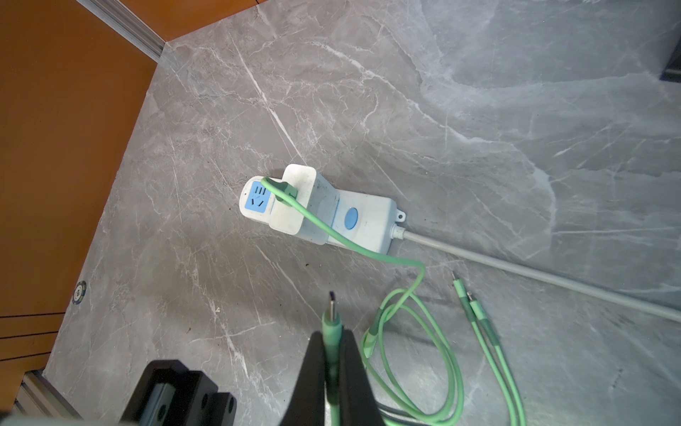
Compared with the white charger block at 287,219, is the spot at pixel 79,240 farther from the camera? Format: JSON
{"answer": true}

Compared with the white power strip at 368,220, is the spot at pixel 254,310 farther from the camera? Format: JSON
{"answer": true}

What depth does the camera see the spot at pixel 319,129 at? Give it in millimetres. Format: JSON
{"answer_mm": 313}

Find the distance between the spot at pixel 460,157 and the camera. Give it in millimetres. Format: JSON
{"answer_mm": 230}

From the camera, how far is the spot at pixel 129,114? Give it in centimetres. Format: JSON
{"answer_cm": 58.2}

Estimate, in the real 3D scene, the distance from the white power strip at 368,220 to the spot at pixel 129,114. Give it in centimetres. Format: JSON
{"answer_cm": 67.8}

